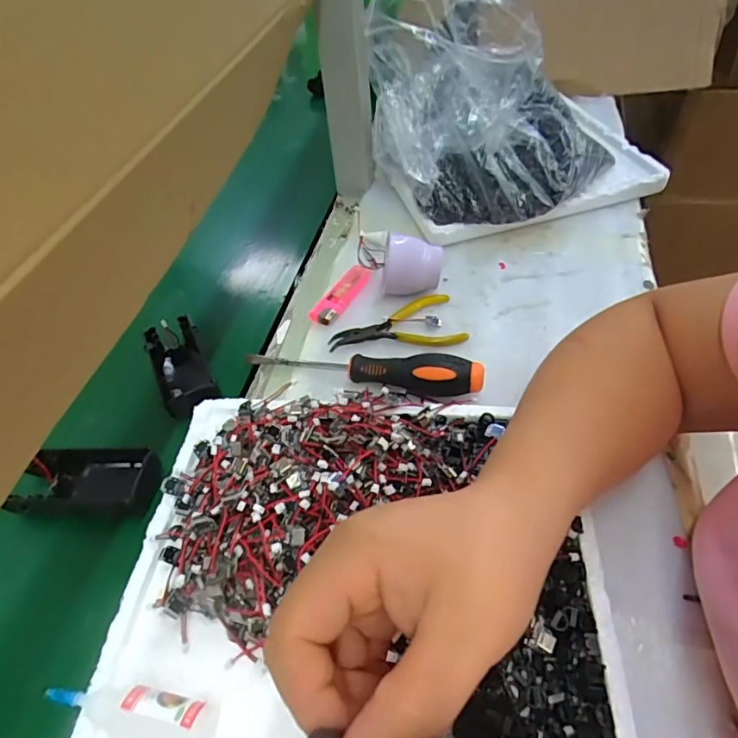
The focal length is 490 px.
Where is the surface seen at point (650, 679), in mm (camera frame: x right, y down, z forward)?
(150, 166, 260)

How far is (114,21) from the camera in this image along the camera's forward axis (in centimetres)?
47.2

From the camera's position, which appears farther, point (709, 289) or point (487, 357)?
point (487, 357)

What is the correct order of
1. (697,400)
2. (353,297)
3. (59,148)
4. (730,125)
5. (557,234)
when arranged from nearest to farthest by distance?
(697,400) < (353,297) < (557,234) < (59,148) < (730,125)

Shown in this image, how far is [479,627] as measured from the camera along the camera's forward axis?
0.525ft

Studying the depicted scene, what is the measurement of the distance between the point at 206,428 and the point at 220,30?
1.224ft

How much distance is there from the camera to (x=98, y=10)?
1.520 ft

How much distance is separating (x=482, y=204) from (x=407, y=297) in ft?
0.399

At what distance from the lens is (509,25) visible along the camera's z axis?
44.9 cm

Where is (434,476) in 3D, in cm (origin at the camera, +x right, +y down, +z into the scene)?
(4.2, 6.9, 31.2)

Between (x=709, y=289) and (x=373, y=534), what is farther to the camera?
(x=709, y=289)

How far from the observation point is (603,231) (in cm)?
51.4

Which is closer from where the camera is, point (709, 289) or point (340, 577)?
point (340, 577)

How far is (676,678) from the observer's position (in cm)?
26.0

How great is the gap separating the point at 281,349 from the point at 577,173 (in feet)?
1.157

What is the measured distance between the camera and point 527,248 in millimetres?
495

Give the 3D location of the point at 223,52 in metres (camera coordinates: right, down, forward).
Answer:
(-0.144, -0.313, 0.483)

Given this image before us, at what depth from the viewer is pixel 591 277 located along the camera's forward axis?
46.7 centimetres

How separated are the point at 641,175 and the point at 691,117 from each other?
577 mm

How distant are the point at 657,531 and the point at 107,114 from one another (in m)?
0.665

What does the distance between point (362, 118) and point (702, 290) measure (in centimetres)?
38.4

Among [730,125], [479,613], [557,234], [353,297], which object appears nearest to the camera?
[479,613]

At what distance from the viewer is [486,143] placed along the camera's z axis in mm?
473
